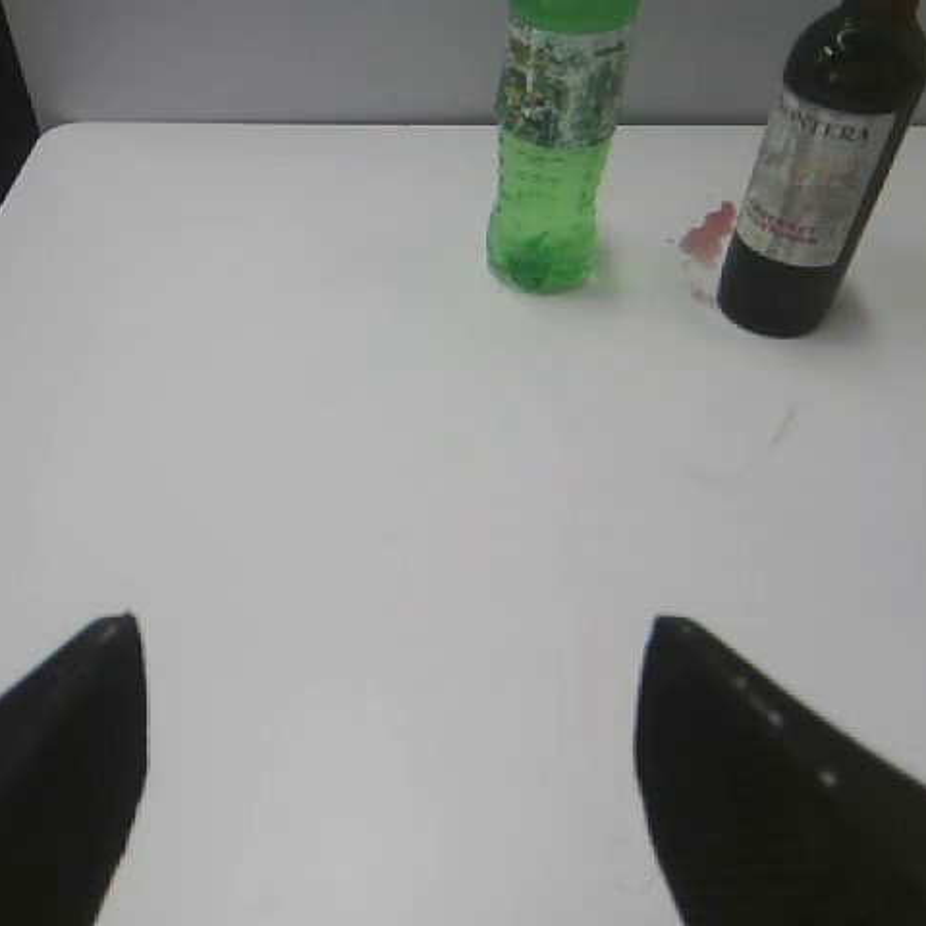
Input: Distance of the bottle at (861, 62) from the lens? (Unit: cm) No need to be exact.
Output: 40
Input: is the gripper right of the bottle at (861, 62)
(yes/no)
Output: No.
